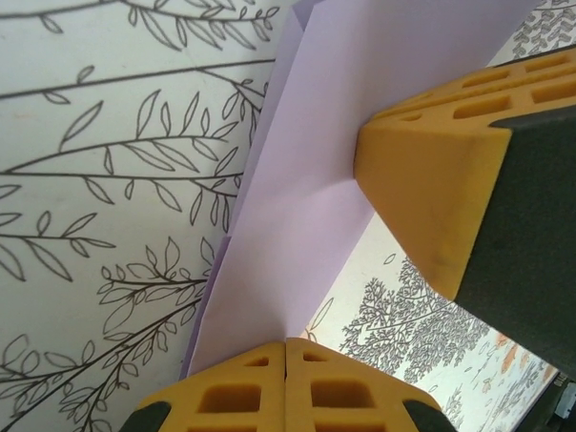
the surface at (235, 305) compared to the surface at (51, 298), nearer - The surface at (51, 298)
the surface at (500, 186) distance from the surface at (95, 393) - 0.080 m
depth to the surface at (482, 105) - 0.075 m
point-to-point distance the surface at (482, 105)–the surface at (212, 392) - 0.077 m
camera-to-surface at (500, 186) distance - 0.061 m
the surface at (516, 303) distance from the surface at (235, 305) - 0.055 m
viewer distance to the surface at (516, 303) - 0.069 m
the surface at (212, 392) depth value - 0.070 m
